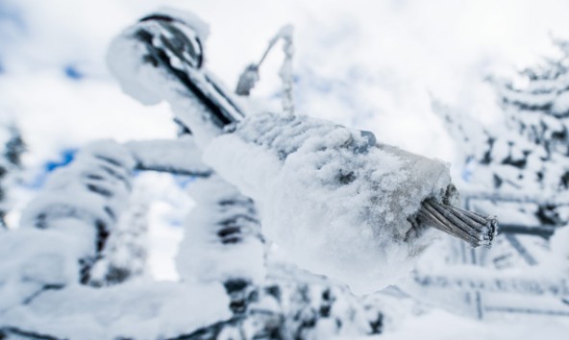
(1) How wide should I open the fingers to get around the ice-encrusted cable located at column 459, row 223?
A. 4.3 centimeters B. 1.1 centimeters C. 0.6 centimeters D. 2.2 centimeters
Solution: D
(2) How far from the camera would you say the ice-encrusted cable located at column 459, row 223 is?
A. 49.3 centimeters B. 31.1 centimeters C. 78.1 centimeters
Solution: B
